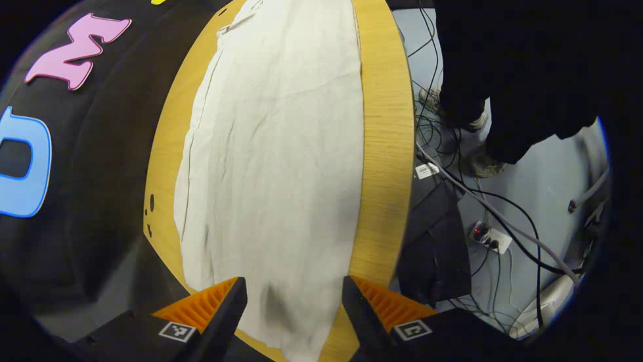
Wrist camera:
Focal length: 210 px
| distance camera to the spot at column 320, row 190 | 0.163 metres |
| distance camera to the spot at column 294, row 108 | 0.185 metres |
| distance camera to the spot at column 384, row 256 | 0.133 metres |
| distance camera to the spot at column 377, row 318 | 0.084 metres |
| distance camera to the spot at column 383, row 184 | 0.142 metres |
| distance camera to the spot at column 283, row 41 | 0.211 metres |
